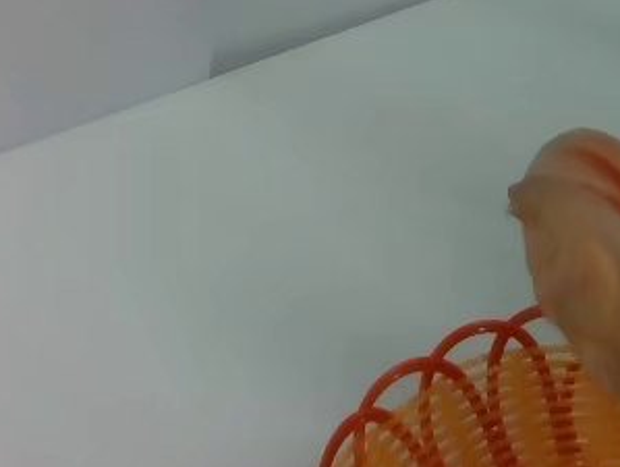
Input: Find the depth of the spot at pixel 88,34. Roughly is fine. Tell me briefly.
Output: That's 48cm.
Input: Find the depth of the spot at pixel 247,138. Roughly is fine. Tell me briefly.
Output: That's 52cm.
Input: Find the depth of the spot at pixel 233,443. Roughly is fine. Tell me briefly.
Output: That's 36cm.
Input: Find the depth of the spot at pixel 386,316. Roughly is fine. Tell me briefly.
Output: That's 43cm.
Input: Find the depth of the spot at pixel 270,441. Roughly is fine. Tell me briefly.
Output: That's 36cm.
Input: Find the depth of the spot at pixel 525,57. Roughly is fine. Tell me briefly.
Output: That's 65cm.
